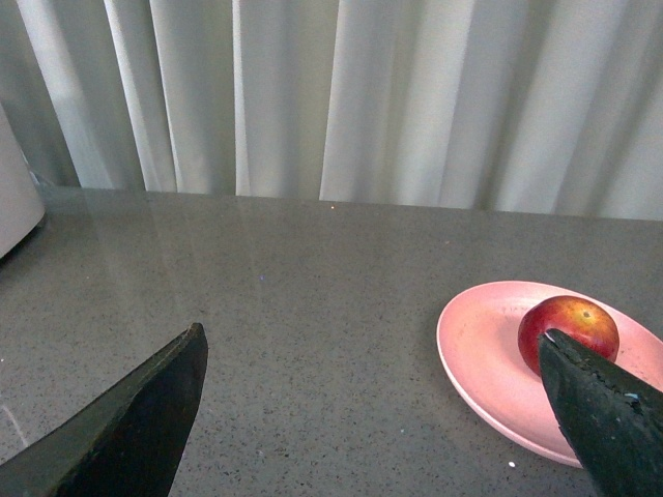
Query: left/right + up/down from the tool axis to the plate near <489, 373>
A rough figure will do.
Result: 6 inches right, 9 inches down
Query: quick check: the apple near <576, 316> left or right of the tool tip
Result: right
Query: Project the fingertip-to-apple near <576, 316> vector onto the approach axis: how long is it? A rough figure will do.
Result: 8 inches
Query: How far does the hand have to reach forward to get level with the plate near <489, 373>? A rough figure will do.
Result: 8 inches
